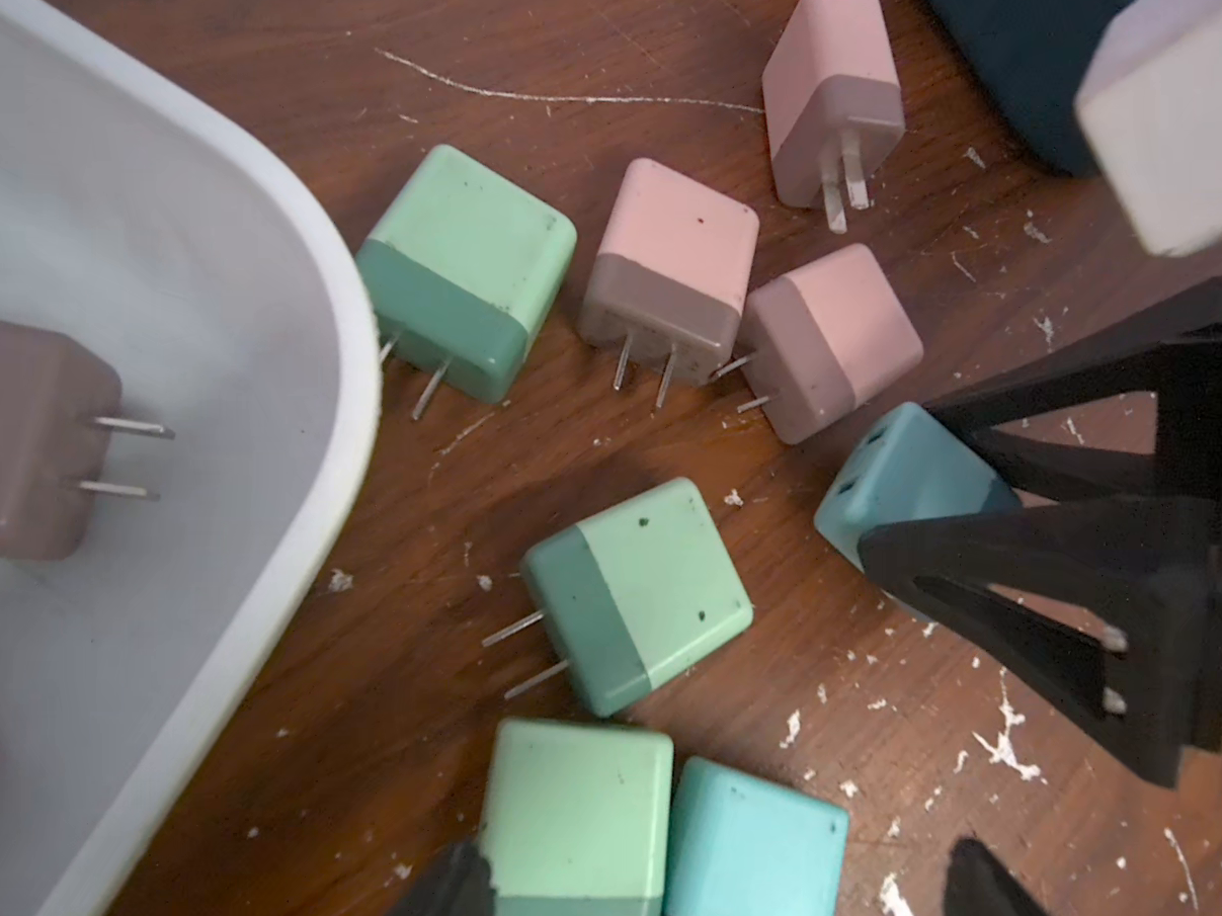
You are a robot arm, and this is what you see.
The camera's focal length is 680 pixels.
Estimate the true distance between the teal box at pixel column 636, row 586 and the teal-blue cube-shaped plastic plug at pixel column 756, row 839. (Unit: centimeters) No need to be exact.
6
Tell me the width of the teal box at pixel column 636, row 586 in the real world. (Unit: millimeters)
46
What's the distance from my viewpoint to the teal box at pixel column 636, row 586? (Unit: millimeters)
161
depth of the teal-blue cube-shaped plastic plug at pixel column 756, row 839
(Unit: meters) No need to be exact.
0.16
